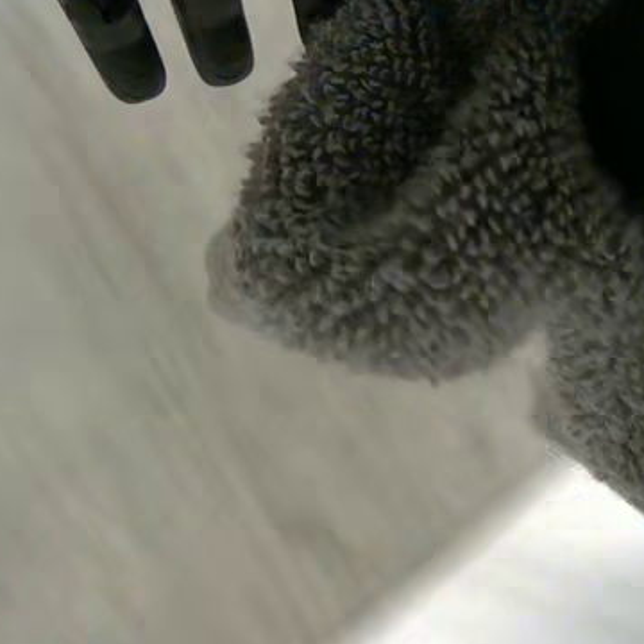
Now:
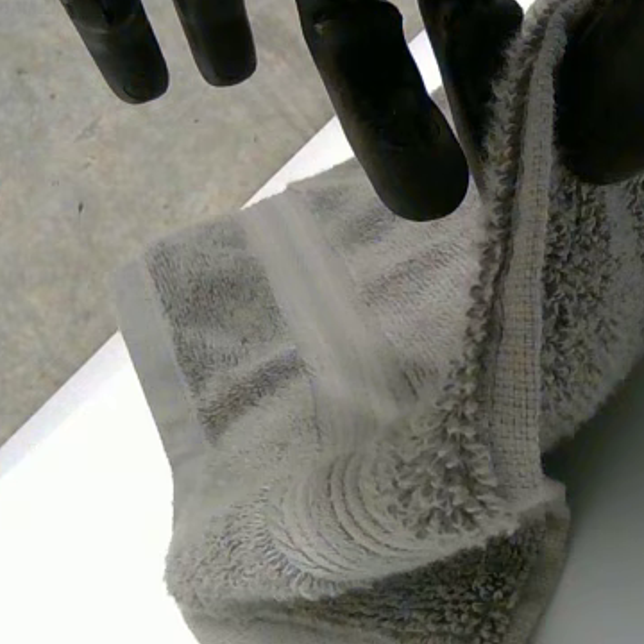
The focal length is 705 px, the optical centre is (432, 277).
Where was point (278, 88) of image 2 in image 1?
[300, 589]
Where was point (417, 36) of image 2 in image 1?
[474, 537]
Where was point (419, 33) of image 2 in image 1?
[477, 531]
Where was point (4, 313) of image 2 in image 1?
out of view
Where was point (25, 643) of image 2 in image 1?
out of view
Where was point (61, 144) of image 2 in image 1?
out of view
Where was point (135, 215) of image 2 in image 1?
out of view
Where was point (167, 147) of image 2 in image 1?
out of view
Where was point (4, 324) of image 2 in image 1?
out of view
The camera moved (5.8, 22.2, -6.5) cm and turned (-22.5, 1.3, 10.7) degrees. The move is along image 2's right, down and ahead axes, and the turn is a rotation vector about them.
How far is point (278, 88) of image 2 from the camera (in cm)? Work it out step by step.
In image 1: (300, 589)
Lens distortion: small
With the camera's turn undone = (300, 589) rotated by (22.5, -1.3, -10.7) degrees = (327, 314)
Parallax in y = 314 - 88 = 226 px
Pixels from centre = 314 - 277 = 37 px
Depth = (focal length · move down - pixels from centre · move ahead) / parallax = (705 · 22.2 - 37 · (-6.5)) / 226 = (15651 - (-240.5)) / 226 = 15891.5 / 226 = 70.3 cm
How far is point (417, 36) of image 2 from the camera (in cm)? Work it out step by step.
In image 1: (474, 537)
Lens distortion: small
With the camera's turn undone = (474, 537) rotated by (22.5, -1.3, -10.7) degrees = (475, 241)
Parallax in y = 241 - 36 = 205 px
Pixels from centre = 241 - 277 = -36 px
Depth = (focal length · move down - pixels from centre · move ahead) / parallax = (705 · 22.2 - (-36) · (-6.5)) / 205 = (15651 - 234) / 205 = 15417 / 205 = 75.2 cm
